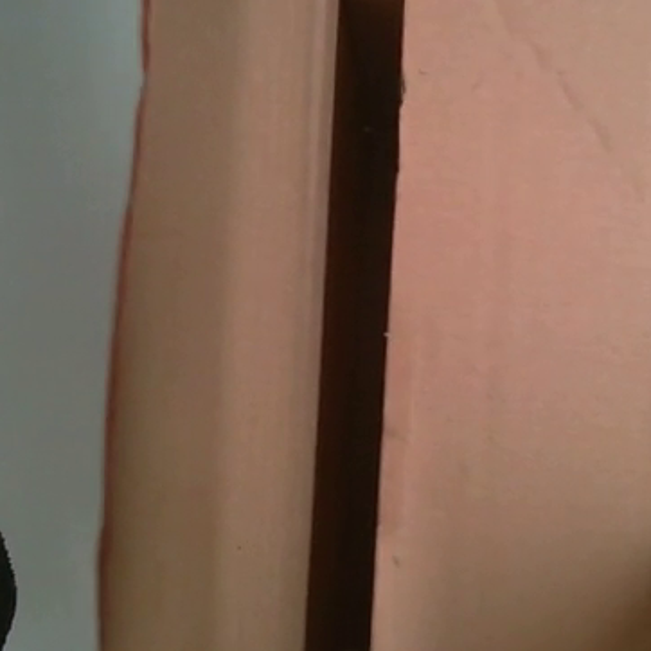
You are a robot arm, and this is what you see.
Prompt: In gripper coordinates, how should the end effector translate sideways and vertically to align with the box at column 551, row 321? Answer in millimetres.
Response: Shift 25 millimetres right and 32 millimetres up.

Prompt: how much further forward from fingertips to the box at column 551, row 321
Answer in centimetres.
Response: Approximately 0.9 centimetres.

